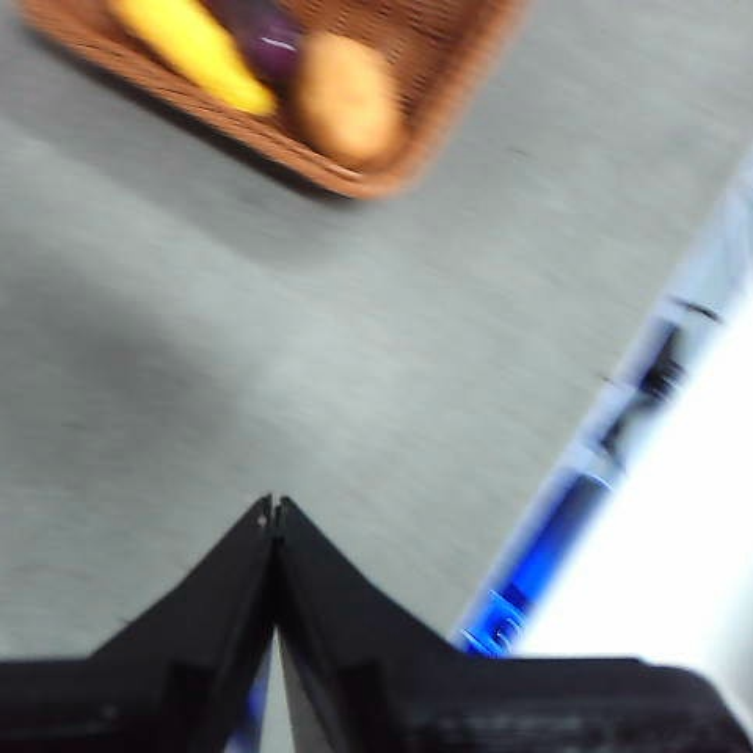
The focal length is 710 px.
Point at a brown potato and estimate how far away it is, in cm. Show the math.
Location: (347, 105)
Edges: (338, 161), (361, 44)
Size in pixels = sqrt((361 - 338)^2 + (161 - 44)^2) = 119 px
True size: about 7.8 cm
Depth = focal length * true size / size in pixels = 710 * 7.8 / 119 = 46.5 cm
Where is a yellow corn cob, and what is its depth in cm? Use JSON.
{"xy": [179, 30], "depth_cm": 45.8}
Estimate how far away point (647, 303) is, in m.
0.447
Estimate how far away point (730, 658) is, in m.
0.379
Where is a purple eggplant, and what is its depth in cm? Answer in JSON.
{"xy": [267, 32], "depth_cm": 45.2}
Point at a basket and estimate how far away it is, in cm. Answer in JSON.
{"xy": [441, 46], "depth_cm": 51.5}
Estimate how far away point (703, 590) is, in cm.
39.1
